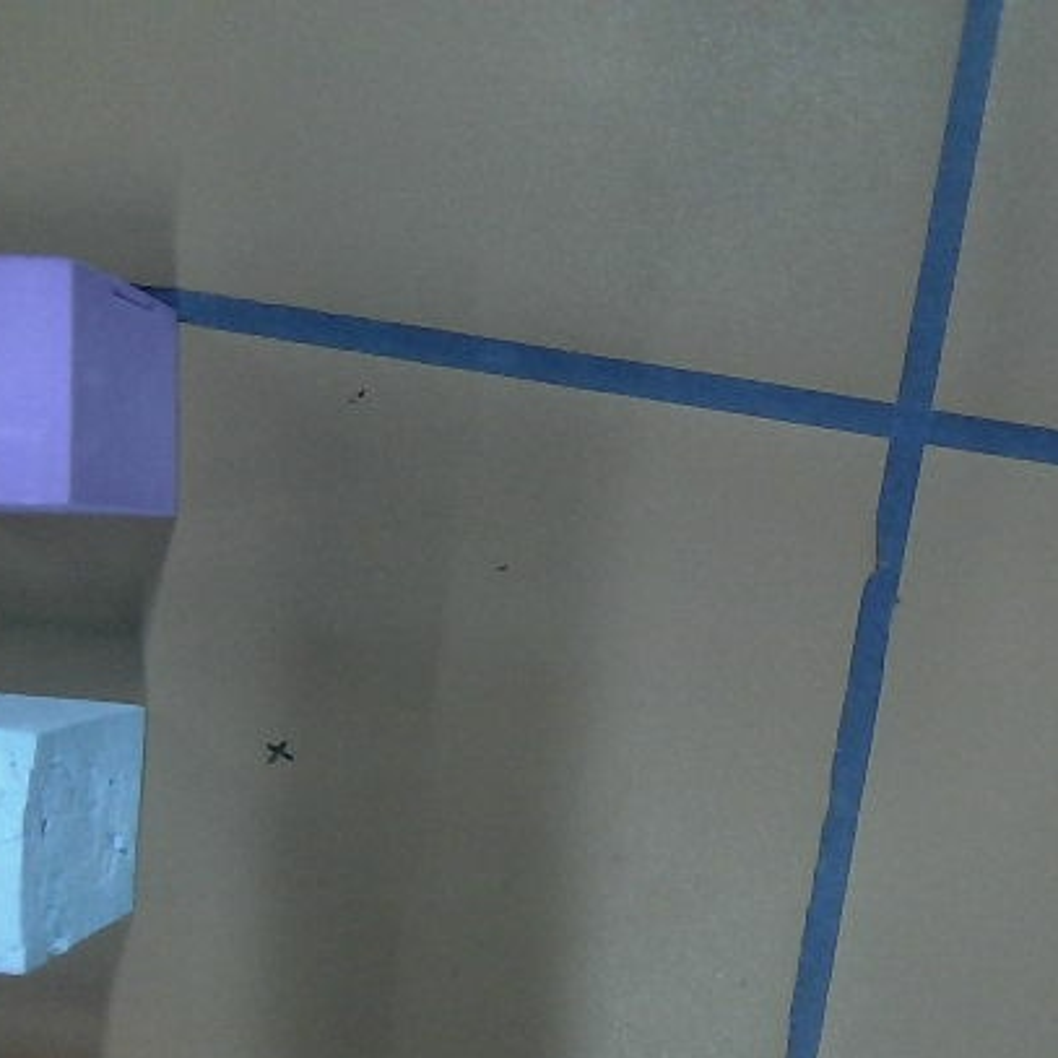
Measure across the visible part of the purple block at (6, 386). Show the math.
Actual size ≈ 6.1 cm
Edge pixels: (2, 507), (12, 255)
Size in pixels = √((12 - 2)² + (507 - 255)²) = 252 px
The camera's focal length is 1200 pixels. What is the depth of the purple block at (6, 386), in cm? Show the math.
Depth = focal length · actual size / size in pixels = 1200 · 6.1 / 252 = 29.0 cm
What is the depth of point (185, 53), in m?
0.343
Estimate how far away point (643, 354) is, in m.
0.346
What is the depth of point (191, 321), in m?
0.347
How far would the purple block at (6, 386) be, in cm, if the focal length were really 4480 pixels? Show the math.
Depth = focal length · actual size / size in pixels = 4480 · 6.1 / 252 = 108.4 cm
